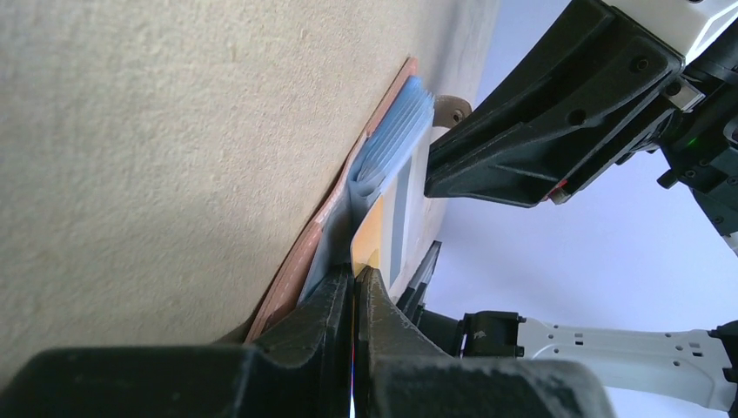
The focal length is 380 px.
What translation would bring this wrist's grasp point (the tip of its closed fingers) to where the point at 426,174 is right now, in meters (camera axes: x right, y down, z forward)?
(0.034, -0.043, 0.047)

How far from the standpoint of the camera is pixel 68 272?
43 mm

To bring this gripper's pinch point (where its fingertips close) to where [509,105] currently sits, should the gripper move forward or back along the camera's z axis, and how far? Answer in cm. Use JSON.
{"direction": "forward", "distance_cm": 4.6}

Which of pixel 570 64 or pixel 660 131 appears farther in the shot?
pixel 660 131

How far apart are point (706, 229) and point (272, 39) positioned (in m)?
0.814

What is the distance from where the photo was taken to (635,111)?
180 mm

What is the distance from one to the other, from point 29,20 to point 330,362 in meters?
0.055

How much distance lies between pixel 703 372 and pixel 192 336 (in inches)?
19.27

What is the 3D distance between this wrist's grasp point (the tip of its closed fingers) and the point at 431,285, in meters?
0.693

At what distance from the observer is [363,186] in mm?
127

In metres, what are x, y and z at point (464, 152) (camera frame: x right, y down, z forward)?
(0.048, -0.031, 0.199)

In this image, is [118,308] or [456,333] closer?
[118,308]

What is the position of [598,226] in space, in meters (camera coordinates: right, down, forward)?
(0.413, 0.030, 0.686)

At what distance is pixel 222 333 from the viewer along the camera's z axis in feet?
0.253

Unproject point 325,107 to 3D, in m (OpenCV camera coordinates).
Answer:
(-0.012, -0.024, 0.089)

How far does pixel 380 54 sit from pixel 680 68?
0.485ft

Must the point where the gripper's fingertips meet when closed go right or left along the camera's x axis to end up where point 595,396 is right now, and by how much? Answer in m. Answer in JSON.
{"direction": "right", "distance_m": 0.026}

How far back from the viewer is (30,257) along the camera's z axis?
3.9cm

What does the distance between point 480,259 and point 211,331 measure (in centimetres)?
74.6

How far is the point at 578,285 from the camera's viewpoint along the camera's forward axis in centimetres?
71.3

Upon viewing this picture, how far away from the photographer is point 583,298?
714 mm

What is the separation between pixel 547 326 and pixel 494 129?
0.354m

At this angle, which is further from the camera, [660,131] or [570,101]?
[660,131]

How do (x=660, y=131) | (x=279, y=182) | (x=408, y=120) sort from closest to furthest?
(x=279, y=182)
(x=408, y=120)
(x=660, y=131)

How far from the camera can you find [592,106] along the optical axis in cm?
17.6

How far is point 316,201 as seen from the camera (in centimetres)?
10.3

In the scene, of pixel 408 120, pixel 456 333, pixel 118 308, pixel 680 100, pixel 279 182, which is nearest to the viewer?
pixel 118 308
